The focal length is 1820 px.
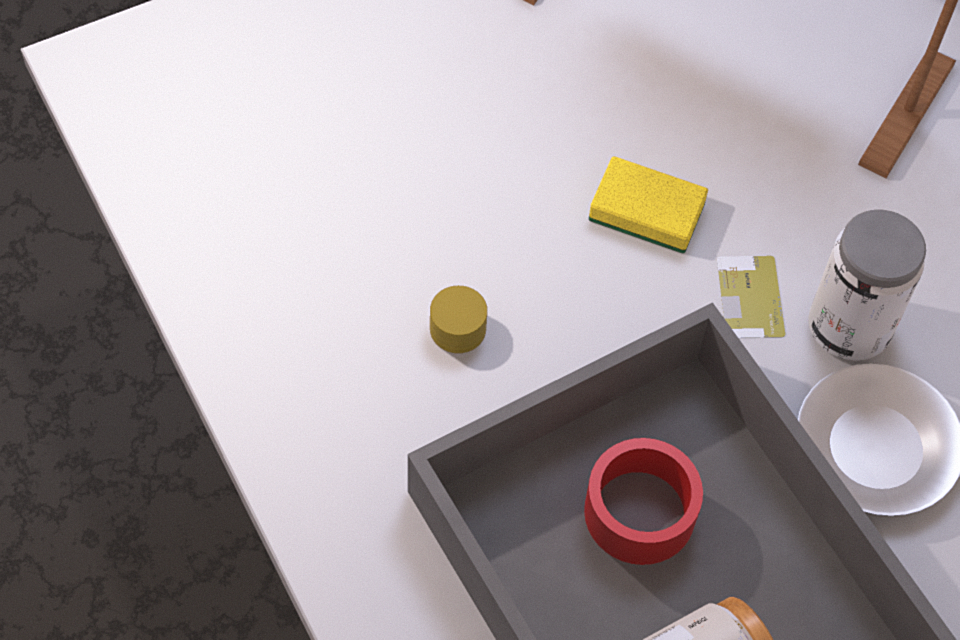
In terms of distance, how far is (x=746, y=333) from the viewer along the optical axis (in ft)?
5.390

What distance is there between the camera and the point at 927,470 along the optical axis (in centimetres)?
157.3

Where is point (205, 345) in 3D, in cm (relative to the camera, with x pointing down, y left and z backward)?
(2.3, 24.4, -162.1)

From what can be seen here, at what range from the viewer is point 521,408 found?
151.5 cm

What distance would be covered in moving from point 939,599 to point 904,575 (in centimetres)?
9.0

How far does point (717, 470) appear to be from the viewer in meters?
1.572

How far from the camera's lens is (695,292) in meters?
1.664

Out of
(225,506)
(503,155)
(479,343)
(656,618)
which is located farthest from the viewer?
(225,506)

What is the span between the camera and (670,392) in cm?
160.8

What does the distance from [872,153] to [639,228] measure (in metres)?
0.245

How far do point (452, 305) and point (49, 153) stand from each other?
1364 millimetres

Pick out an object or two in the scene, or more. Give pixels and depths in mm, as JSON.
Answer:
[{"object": "cylinder", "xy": [458, 319], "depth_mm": 1602}, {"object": "jar", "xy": [867, 284], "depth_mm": 1526}]

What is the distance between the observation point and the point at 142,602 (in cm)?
243.8

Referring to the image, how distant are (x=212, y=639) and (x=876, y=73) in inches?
46.37

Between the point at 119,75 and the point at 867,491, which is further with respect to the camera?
the point at 119,75

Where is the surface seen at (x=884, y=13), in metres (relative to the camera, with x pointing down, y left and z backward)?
(-0.308, -0.407, -1.832)

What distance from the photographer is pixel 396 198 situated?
1.704 metres

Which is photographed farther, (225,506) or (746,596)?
(225,506)
